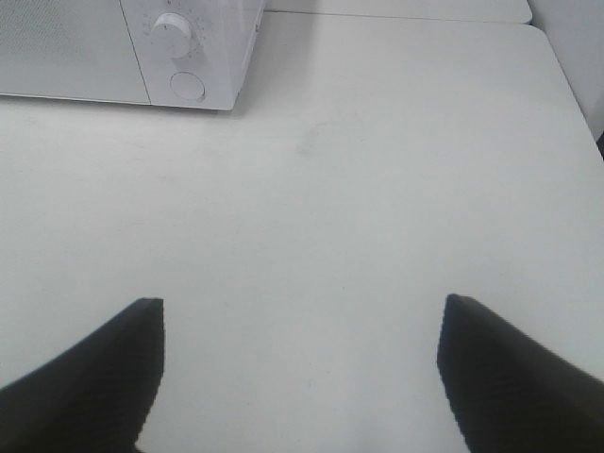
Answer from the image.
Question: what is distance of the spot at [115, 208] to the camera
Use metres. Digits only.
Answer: 0.432

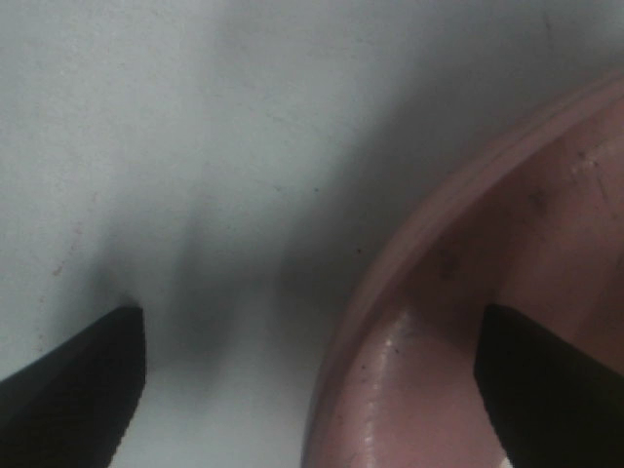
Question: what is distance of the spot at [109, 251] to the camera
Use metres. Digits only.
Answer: 0.104

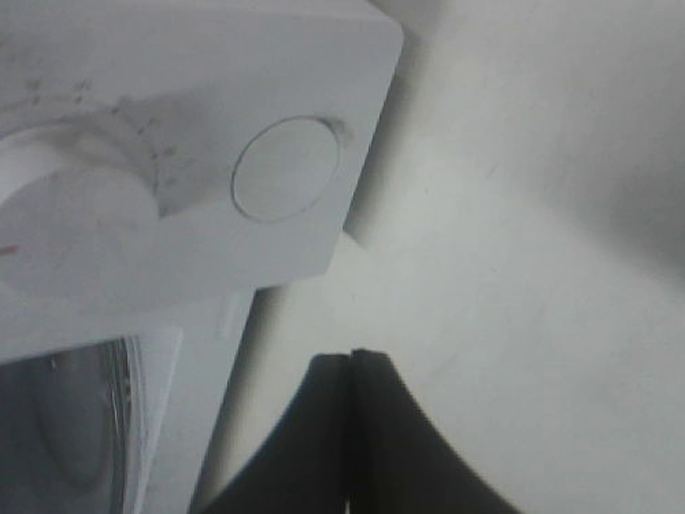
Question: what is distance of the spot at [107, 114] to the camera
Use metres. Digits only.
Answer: 0.143

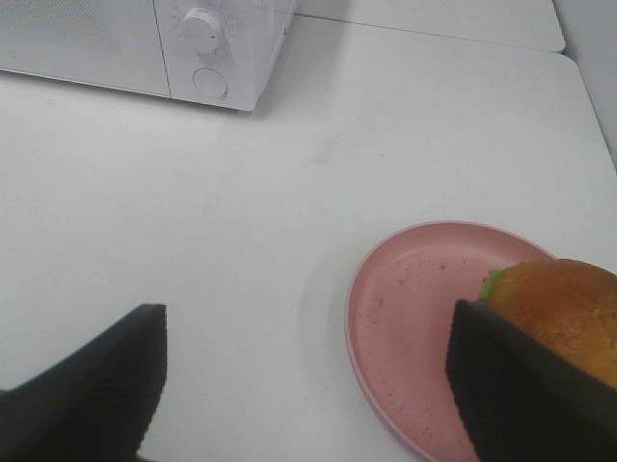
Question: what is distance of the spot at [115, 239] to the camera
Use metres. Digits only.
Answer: 0.425

